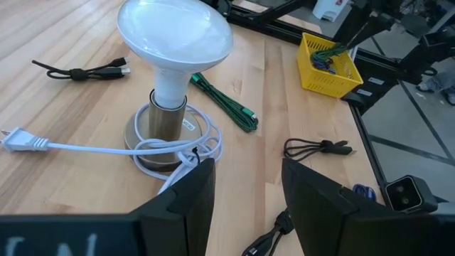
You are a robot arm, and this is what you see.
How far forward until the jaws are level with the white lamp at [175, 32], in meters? About 0.096 meters.
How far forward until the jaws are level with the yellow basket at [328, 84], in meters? About 0.366 meters.
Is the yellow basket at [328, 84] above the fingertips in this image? Yes.
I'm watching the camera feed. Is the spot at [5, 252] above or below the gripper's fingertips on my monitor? Below.
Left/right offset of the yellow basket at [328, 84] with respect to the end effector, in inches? Right by 7.3 inches.
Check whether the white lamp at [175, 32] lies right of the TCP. No.
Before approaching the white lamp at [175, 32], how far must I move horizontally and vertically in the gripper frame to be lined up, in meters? Left by 0.052 meters, up by 0.066 meters.
